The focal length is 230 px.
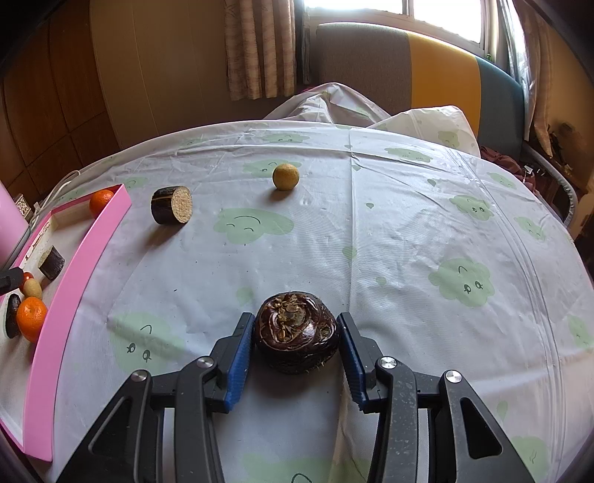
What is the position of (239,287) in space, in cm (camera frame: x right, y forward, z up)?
(-3.6, 14.3, -1.8)

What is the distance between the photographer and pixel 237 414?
0.296 ft

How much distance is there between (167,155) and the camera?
0.304 metres

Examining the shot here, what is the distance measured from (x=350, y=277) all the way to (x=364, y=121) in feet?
2.030

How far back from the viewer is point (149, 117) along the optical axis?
40.93 inches

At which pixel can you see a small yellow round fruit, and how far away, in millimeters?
(285, 177), 203 millimeters

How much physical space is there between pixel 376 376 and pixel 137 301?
15.8 centimetres

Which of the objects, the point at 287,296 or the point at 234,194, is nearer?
the point at 287,296

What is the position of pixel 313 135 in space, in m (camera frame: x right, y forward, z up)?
(0.028, 0.308, 0.186)

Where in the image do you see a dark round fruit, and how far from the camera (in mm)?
[297,334], 99 mm

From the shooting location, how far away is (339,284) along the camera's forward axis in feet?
0.463

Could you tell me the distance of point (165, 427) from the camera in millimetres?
82

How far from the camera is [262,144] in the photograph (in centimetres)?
29.2

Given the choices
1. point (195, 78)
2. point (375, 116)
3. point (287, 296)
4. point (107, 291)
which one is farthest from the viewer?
point (195, 78)

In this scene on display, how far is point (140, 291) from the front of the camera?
5.58 inches

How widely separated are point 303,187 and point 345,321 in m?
0.149

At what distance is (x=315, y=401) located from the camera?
0.095 m

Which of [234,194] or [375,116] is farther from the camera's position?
[375,116]

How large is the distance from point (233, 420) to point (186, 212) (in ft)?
0.566
